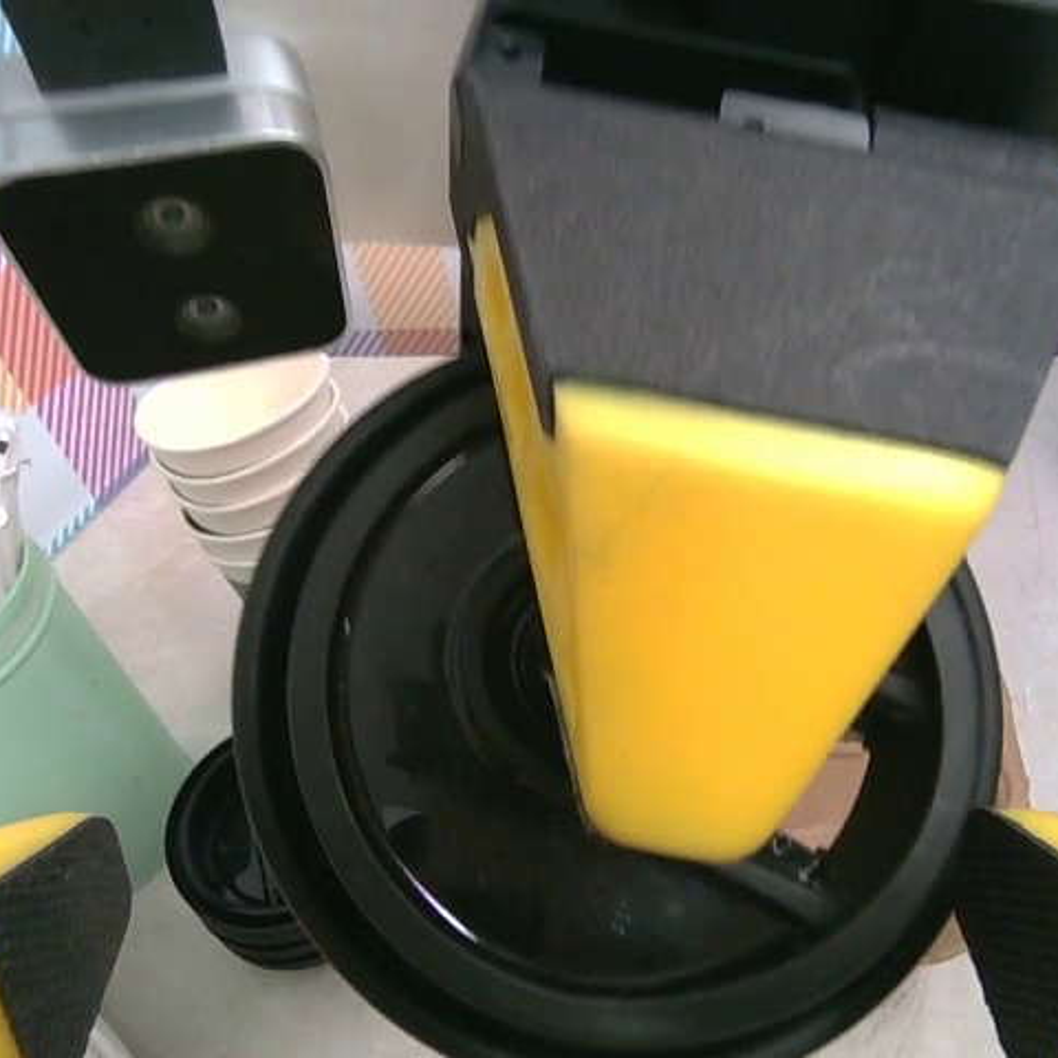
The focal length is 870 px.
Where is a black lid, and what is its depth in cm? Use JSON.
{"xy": [219, 869], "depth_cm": 33.8}
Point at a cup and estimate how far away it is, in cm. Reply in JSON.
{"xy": [27, 726], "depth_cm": 33.4}
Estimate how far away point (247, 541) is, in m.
0.381
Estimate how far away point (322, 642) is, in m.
0.107
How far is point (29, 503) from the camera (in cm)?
63.1
